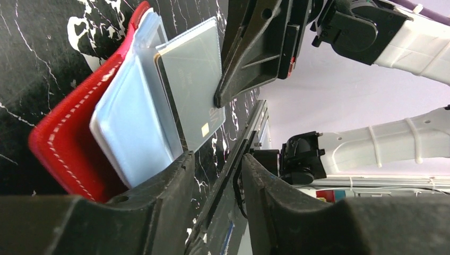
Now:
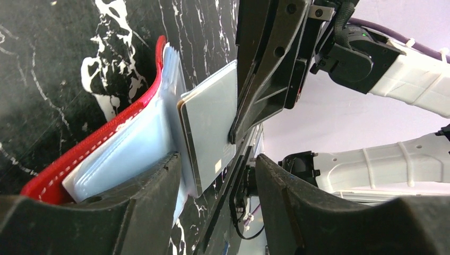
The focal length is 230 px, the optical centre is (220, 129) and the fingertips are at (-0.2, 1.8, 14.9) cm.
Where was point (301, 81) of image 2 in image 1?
[294, 47]
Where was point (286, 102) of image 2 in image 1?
[280, 72]
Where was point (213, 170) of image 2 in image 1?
[200, 134]
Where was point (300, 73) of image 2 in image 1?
[292, 39]
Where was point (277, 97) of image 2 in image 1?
[270, 67]
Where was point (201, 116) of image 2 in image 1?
[180, 72]
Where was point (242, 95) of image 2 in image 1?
[228, 58]
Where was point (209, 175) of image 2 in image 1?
[196, 138]
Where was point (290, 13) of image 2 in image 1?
out of view
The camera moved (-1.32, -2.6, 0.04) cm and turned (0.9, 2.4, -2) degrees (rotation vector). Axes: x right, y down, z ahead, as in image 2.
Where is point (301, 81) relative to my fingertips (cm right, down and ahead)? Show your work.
Match in image 1: (294, 47)
Lens distortion: small
Corrected for the turn = (294, 47) rotated by (-0.9, -2.4, 2) degrees = (286, 54)
Disparity in y = 54 − 81 = -27 px
Pixels from centre = 54 − 129 = -75 px
Depth = (focal length × move down − pixels from centre × move ahead) / disparity = (230 × (-2.6) − (-75) × 0.04) / (-27) = (-598 − (-3)) / (-27) = -595 / (-27) = 22.0 cm
Right of the camera = (x − centre x) × depth / focal length = (301 − 220) × 22.0 / 230 = 7.7 cm
Down from the camera = (y − centre y) × depth / focal length = (81 − 129) × 22.0 / 230 = -4.6 cm
From the fingertips = (right, down, depth) − fingertips = (7.7, -4.6, 22.0) − (-0.2, 1.8, 14.9) = (7.9, -6.4, 7.1) cm
If I closed now, would that point be between the fingertips? no
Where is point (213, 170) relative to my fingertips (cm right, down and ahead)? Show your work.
Match in image 1: (200, 134)
Lens distortion: small
Corrected for the turn = (200, 134) rotated by (-0.9, -2.4, 2) degrees = (190, 137)
Disparity in y = 137 − 170 = -33 px
Pixels from centre = 137 − 129 = 8 px
Depth = (focal length × move down − pixels from centre × move ahead) / disparity = (230 × (-2.6) − 8 × 0.04) / (-33) = (-598 − 0.32) / (-33) = -598.32 / (-33) = 18.1 cm
Right of the camera = (x − centre x) × depth / focal length = (213 − 220) × 18.1 / 230 = -0.6 cm
Down from the camera = (y − centre y) × depth / focal length = (170 − 129) × 18.1 / 230 = 3.2 cm
From the fingertips = (right, down, depth) − fingertips = (-0.6, 3.2, 18.1) − (-0.2, 1.8, 14.9) = (-0.4, 1.4, 3.2) cm
If I closed now, would that point be between the fingertips? no
